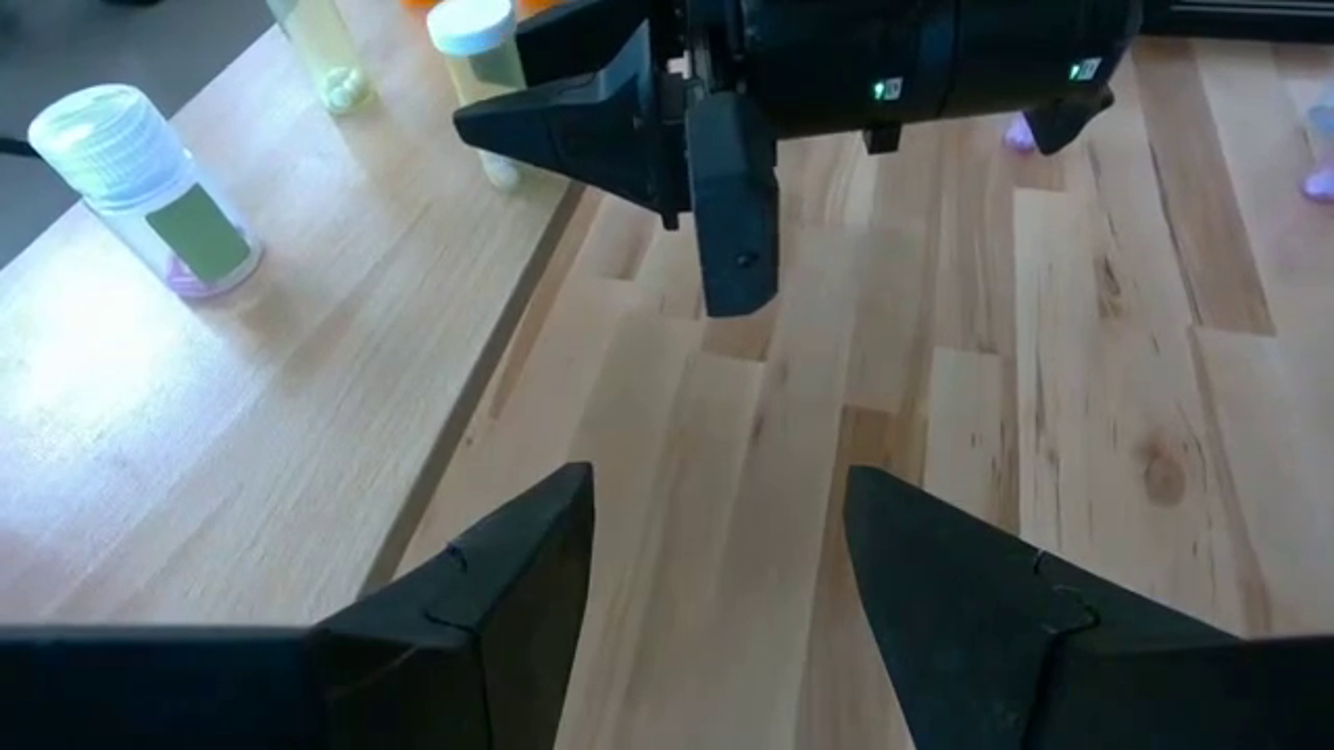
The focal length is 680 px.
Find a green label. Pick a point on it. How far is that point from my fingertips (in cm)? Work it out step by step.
Where the fingertips would meet: pixel (733, 498), depth ≈ 11.0 cm
Green label: pixel (192, 226), depth ≈ 20.9 cm
Forward = object depth − fingertip depth = 20.9 − 11.0 = 9.9 cm
Right of the fingertips ≈ -16.0 cm
Down from the fingertips ≈ -6.8 cm
Distance = √(forward² + right² + down²) = √(9.9² + (-16.0)² + (-6.8)²) = 20.0 cm
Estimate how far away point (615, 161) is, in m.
0.203
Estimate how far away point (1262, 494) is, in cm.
31.2
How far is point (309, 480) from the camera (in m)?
0.188
